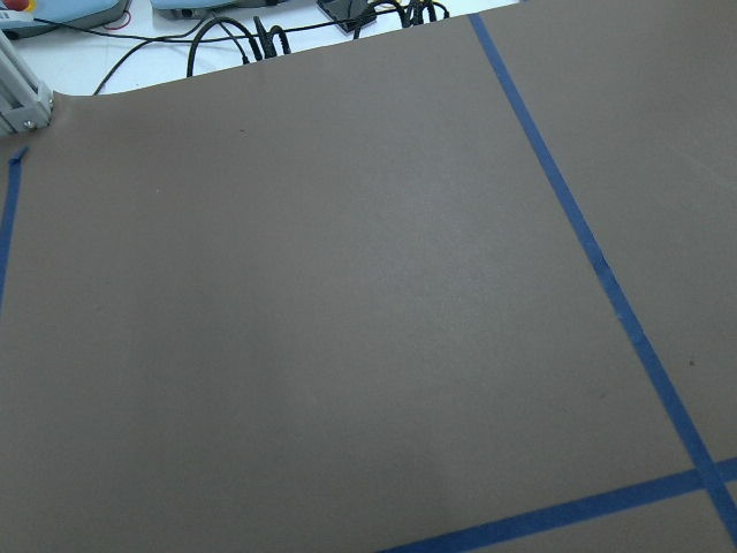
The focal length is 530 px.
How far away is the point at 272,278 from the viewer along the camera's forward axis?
356 mm

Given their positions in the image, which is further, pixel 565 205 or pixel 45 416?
pixel 565 205

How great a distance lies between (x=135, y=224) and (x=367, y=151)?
180mm

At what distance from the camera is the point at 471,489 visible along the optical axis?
278mm

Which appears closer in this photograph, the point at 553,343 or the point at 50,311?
the point at 553,343

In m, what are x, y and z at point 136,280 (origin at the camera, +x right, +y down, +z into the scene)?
(-0.160, 0.004, 0.365)

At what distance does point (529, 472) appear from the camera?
0.280m

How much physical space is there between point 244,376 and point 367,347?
77 mm

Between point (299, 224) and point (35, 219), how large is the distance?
204mm

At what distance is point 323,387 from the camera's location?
31.4 cm

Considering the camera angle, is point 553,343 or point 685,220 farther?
point 685,220

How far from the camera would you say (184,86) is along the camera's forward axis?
1.508ft

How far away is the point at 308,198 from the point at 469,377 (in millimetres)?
173

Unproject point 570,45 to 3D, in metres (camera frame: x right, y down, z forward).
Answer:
(0.167, -0.191, 0.442)

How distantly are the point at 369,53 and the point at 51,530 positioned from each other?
0.410 meters

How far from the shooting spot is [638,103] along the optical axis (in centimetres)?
40.3

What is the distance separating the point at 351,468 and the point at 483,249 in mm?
161

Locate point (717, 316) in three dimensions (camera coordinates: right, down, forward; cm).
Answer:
(20.6, 2.5, 31.4)

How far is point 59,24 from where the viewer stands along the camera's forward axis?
667 mm

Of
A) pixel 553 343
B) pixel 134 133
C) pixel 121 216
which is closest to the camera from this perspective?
pixel 553 343

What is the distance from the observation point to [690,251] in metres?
0.337

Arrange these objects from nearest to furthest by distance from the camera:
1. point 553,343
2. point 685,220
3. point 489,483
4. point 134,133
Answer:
1. point 489,483
2. point 553,343
3. point 685,220
4. point 134,133

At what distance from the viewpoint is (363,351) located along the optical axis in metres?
0.322
